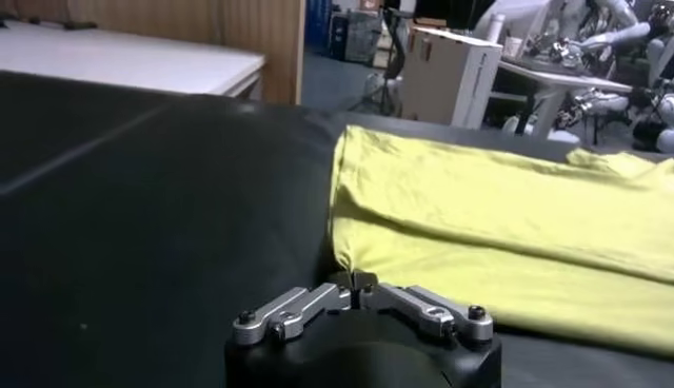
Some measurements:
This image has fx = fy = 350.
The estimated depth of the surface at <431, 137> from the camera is 0.520 m.
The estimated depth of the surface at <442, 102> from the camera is 1.273 m.
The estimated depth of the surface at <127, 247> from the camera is 0.238 m.
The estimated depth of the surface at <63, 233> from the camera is 0.242 m.
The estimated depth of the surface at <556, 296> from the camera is 0.241 m.
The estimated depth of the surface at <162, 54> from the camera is 0.868 m.
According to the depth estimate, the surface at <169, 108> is 0.497 m from the camera.
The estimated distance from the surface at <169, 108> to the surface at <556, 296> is 0.512 m.
